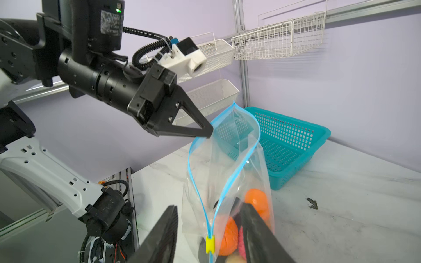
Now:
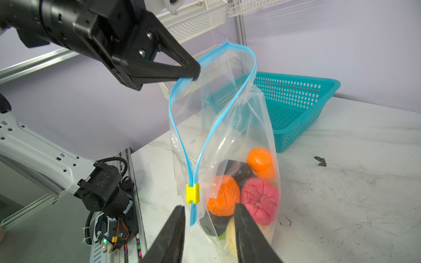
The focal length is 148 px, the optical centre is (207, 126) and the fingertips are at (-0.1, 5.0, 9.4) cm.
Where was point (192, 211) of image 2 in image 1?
[210, 259]
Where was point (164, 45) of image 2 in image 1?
[185, 107]
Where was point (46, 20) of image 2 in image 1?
[99, 89]
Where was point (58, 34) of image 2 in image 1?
[106, 99]
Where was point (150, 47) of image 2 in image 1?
[176, 112]
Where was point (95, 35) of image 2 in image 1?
[142, 111]
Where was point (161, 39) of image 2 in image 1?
[185, 104]
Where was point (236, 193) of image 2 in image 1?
[235, 234]
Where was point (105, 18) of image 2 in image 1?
[150, 102]
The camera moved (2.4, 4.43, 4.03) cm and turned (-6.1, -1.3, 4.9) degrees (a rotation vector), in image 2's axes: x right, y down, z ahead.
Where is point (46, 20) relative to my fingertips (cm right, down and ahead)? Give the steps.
Same point in image 1: (99, 89)
Lens distortion: small
Without the rotation = (99, 89) rotated by (6.1, 1.3, -4.9) degrees = (98, 82)
Shift in y = 82 - 20 = 62 px
Pixels from centre = 82 - 126 = -44 px
Depth = (focal length * move down - pixels from centre * move ahead) / shift = (148 * 4.43 - (-44) * 4.03) / 62 = (655.64 - (-177.32)) / 62 = 832.96 / 62 = 13.4 cm
Right of the camera: about -14.8 cm
Down from the camera: about -9.1 cm
Offset = (right, down, depth) - fingertips = (-14.8, -9.1, 13.4) - (-0.1, 5.0, 9.4) = (-14.7, -14.1, 4.0) cm
If I closed now, would that point be between the fingertips? no
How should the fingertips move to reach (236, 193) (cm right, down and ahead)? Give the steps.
Same point in image 1: (235, 234)
Lens distortion: small, but non-square pixels can throw off triangulation
Depth: about 23.8 cm
Right of the camera: about 4.6 cm
Down from the camera: about 10.1 cm
Offset = (right, down, depth) - fingertips = (4.6, 10.1, 23.8) - (-0.1, 5.0, 9.4) = (4.7, 5.1, 14.4) cm
If I closed now, would that point be between the fingertips? no
